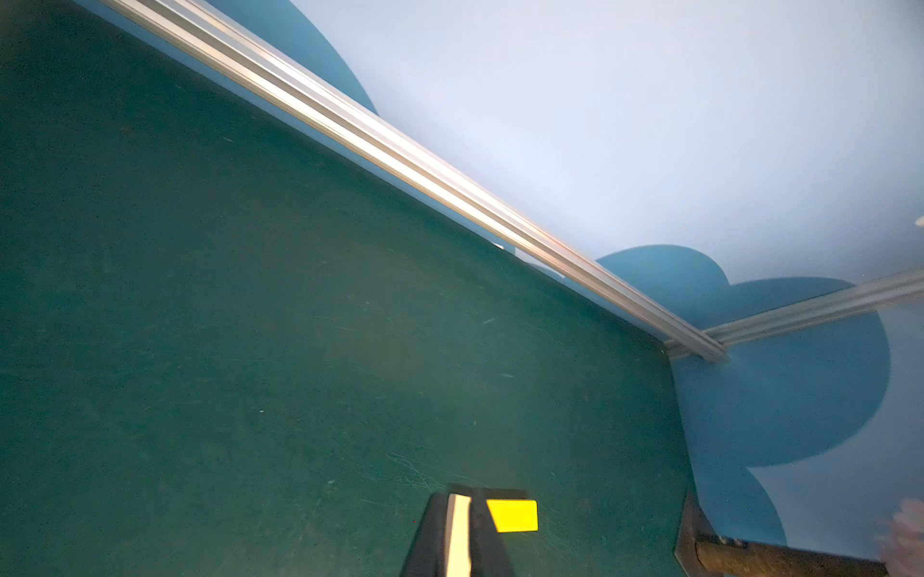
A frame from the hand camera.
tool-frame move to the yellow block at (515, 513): 66 mm to the right, 287 mm down and 165 mm forward
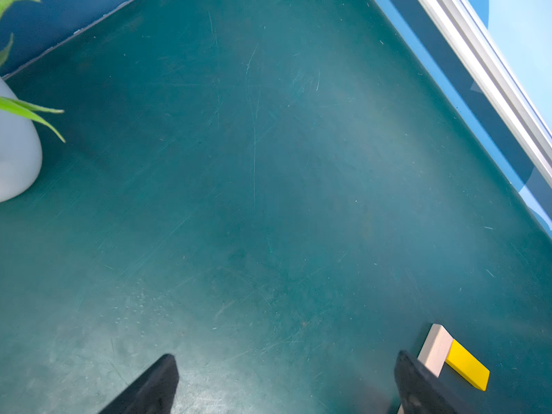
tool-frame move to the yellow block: 239 mm to the right, 222 mm down and 136 mm forward
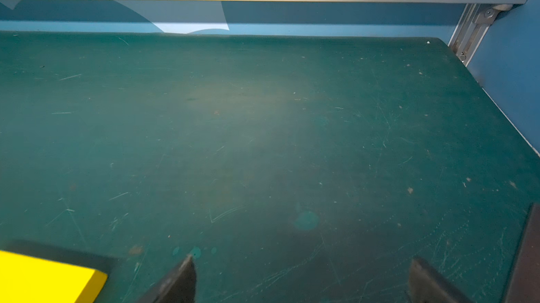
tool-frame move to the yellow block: 163 mm to the left, 55 mm down and 29 mm forward
